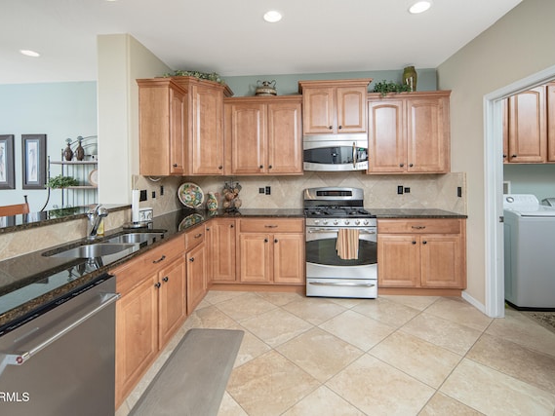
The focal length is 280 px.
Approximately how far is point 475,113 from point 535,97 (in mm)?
716

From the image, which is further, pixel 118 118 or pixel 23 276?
pixel 118 118

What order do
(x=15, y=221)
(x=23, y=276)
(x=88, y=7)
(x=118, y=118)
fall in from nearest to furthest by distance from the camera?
1. (x=23, y=276)
2. (x=15, y=221)
3. (x=88, y=7)
4. (x=118, y=118)

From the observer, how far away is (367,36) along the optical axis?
2.66 m

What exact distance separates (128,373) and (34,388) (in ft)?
2.26

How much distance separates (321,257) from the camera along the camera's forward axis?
9.90 feet

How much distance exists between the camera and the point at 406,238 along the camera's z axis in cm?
302

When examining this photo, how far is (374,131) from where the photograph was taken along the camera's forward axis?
10.7 feet

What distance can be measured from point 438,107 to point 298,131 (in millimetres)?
1608

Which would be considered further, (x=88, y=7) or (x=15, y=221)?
(x=88, y=7)

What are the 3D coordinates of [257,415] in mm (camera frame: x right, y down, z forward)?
(-111, 1112, 1479)

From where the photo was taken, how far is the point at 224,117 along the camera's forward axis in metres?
3.32

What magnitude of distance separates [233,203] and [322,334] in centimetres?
189

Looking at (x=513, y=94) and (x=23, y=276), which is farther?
(x=513, y=94)

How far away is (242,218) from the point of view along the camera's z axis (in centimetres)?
310

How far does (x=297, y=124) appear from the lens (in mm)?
3288

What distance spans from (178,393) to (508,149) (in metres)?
3.74

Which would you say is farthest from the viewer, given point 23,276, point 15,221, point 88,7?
point 88,7

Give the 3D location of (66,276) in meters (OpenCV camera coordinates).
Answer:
(-0.90, 0.29, 1.16)

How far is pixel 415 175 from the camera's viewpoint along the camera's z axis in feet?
11.6

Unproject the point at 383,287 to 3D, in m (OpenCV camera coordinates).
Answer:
(1.18, 0.89, 3.10)

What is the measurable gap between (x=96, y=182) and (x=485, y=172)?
14.9 ft

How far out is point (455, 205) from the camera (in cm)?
312
